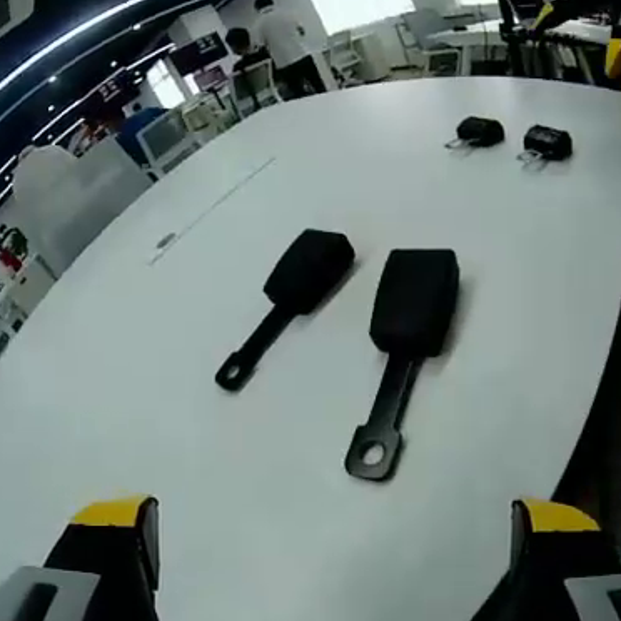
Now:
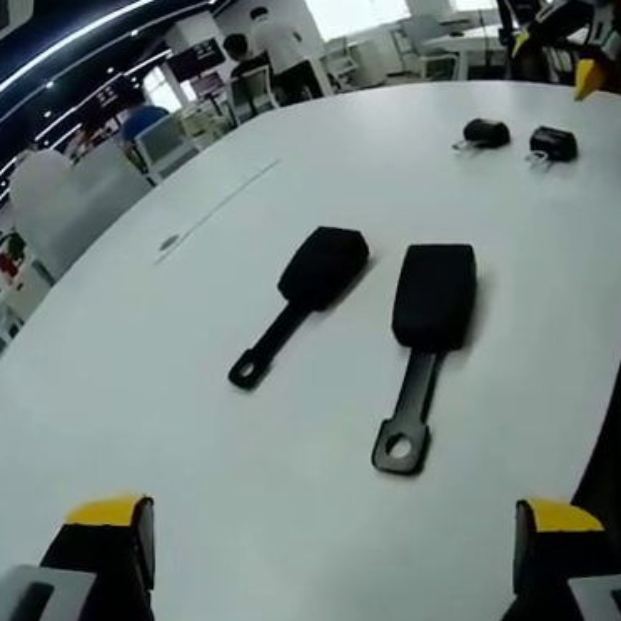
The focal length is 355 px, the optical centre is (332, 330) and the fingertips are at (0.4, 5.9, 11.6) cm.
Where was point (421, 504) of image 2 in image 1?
[393, 511]
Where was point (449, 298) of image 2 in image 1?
[427, 305]
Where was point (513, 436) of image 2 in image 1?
[486, 445]
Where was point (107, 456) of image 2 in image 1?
[103, 452]
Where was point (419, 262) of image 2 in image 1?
[400, 268]
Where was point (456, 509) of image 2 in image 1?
[426, 516]
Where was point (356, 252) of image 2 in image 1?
[341, 255]
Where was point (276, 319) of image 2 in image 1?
[262, 322]
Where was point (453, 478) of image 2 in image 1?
[425, 485]
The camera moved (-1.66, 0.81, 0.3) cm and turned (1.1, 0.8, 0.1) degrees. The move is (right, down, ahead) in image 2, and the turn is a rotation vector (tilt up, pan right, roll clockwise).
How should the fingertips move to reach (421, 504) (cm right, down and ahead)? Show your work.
In image 1: (393, 511)
Lens distortion: too large to triangulate
Depth by eye ~ 16.2 cm
Right of the camera ~ 4.5 cm
Down from the camera ~ 8.9 cm
Offset = (right, down, depth) - fingertips = (4.5, 8.9, 16.2) - (0.4, 5.9, 11.6) = (4.1, 3.0, 4.6) cm
Between the fingers? no
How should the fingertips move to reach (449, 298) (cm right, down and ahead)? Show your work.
In image 1: (427, 305)
Lens distortion: too large to triangulate
Depth by eye ~ 20.7 cm
Right of the camera ~ 7.1 cm
Down from the camera ~ -2.0 cm
Offset = (right, down, depth) - fingertips = (7.1, -2.0, 20.7) - (0.4, 5.9, 11.6) = (6.7, -7.9, 9.1) cm
Between the fingers? no
